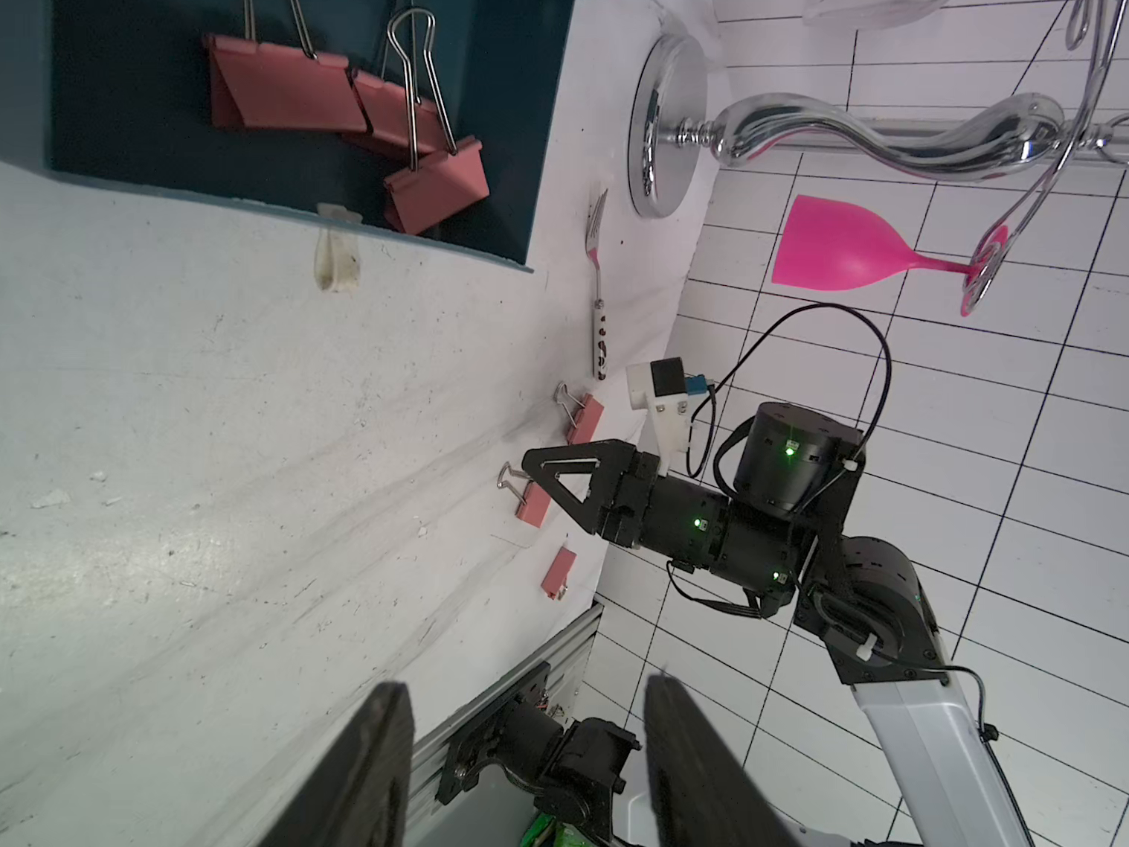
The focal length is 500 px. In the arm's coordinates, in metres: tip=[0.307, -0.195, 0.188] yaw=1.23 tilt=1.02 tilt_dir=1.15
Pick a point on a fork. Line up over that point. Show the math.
Fork: at (596, 210)
Spot straight below the gripper: (94, 433)
Gap right in the picture ≈ 0.371 m
Gap up in the picture ≈ 0.013 m
Picture right, in the arm's axes = (cos(yaw), sin(yaw)) = (cos(1.23), sin(1.23)) = (0.334, 0.942)
Picture up, in the arm's axes = (-sin(yaw), cos(yaw)) = (-0.942, 0.334)
Move = gap right × picture right + gap up × picture up = 0.371 × (0.334, 0.942) + 0.013 × (-0.942, 0.334) = (0.112, 0.354) m
Target = tip + move = (0.307, -0.195) + (0.112, 0.354) = (0.419, 0.159) m
Length of the move = √(0.112² + 0.354²) = 0.371 m
Lined up before moving (within 0.02 m)? 0.371 ≥ 0.02, so no
